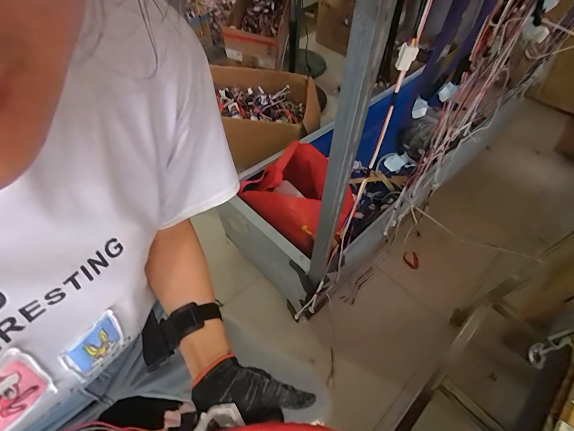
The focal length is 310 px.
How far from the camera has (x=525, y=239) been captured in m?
1.618

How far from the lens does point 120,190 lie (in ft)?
0.785

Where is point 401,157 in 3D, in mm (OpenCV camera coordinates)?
(212, -107, 567)

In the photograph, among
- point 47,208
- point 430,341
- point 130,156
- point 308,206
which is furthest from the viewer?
point 430,341

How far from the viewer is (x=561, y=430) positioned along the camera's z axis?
0.785ft

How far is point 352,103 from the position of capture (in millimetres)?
390

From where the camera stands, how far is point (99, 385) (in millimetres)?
399

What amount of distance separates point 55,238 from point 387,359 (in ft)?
3.646

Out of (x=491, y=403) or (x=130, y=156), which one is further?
(x=491, y=403)

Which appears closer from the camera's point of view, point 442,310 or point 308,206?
point 308,206

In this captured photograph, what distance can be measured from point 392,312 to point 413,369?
19.5 cm

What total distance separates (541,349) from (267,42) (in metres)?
1.936

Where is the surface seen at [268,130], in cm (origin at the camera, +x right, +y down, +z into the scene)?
(-8.9, -40.6, 147.4)

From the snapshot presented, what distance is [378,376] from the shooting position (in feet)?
3.380

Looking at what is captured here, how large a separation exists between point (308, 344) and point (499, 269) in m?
0.743

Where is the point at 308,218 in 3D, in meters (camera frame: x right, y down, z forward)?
(0.067, 0.010, 0.958)

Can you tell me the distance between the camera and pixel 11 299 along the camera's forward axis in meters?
0.192

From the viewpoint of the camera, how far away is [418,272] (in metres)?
1.236

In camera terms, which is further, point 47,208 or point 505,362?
point 505,362

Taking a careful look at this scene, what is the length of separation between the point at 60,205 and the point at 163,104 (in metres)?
0.108

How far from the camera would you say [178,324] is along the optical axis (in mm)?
392

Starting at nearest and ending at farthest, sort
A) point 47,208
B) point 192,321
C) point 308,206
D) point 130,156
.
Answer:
point 47,208
point 130,156
point 192,321
point 308,206

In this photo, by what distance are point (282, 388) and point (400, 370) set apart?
2.866 feet
